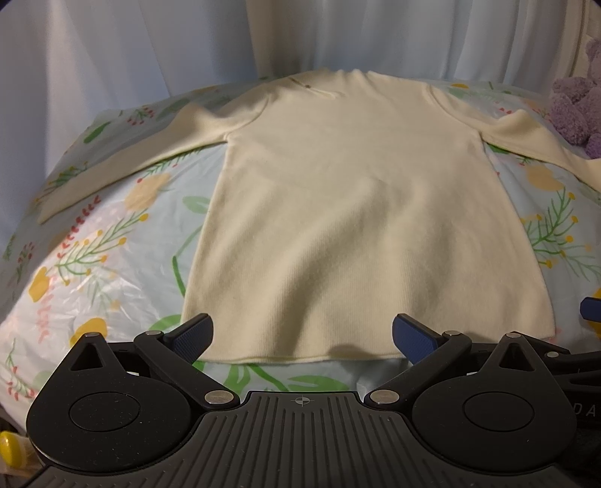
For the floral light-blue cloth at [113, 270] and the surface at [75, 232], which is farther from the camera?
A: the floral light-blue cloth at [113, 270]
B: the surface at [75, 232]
B
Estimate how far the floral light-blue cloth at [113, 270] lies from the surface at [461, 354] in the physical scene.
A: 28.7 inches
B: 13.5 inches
B
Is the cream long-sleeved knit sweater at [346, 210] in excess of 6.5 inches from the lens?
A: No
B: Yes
B
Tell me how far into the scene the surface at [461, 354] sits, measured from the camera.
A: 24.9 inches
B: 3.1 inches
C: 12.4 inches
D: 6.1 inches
B
